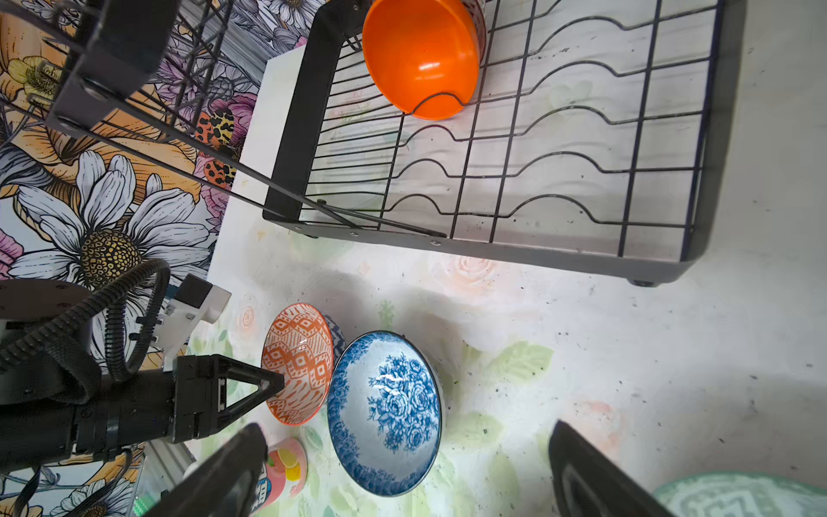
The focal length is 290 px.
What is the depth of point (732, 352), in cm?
17.7
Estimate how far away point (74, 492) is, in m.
0.516
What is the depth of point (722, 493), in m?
0.156
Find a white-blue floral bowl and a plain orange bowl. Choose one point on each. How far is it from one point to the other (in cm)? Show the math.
White-blue floral bowl: at (386, 397), depth: about 28.2 cm
Plain orange bowl: at (420, 44), depth: about 26.6 cm
Difference across the image: about 31.2 cm
Depth difference = 28.2 - 26.6 = 1.6 cm
Straight-line distance = sqrt(difference across the image^2 + depth difference^2) = sqrt(31.2^2 + 1.6^2) = 31.2 cm
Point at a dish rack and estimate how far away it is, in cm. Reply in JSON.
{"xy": [570, 175], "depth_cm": 23.4}
